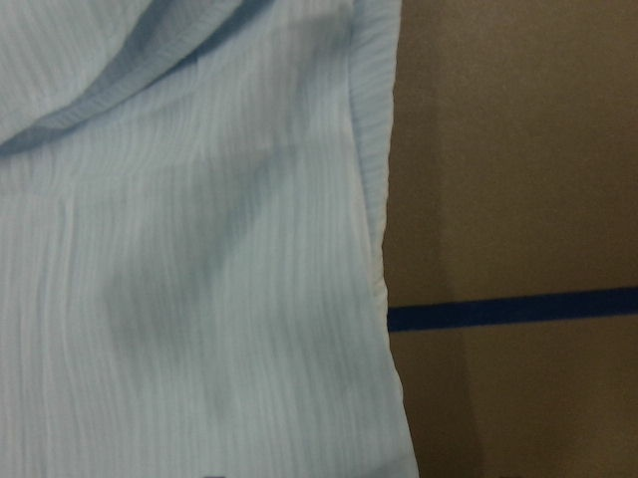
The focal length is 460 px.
How far into the scene is the point at (549, 173), counting from the camera in centimeters? Leave out the unit.
16.8
How far into the scene is the point at (50, 67), counting from the camera in centimeters? Leave out the unit.
20.5
How far into the scene is the point at (65, 29), counting from the camera in centimeters? Leave out the unit.
20.3
How far into the scene is the point at (575, 346), counting from the camera in centimeters? Leave out the unit.
16.7
How far into the scene is the point at (318, 427), counting from the camera in centimeters? Leave out the unit.
17.8
How far into the scene is the point at (480, 346), counting from the camera in centimeters? Leave out the unit.
17.3
I'm wondering how far the point at (480, 346) is from the point at (50, 67). (in centimeters) Leave out the unit.
21.8
